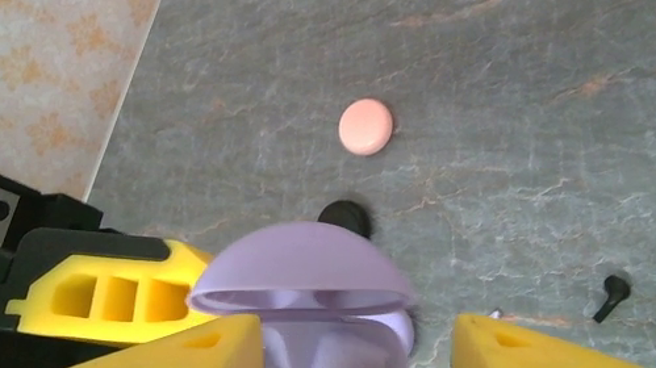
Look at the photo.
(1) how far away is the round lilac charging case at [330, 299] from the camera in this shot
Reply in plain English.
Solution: Looks like 0.111 meters.
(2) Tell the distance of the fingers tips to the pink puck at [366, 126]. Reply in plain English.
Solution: It's 0.349 meters.
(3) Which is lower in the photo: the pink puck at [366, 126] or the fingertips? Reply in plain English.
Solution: The fingertips are lower in the photo.
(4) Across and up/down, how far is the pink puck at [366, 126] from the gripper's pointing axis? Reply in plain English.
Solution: It's 0.009 meters right and 0.107 meters down in the gripper's frame.
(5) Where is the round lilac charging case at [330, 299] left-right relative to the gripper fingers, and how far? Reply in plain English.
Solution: It's 0.006 meters left.
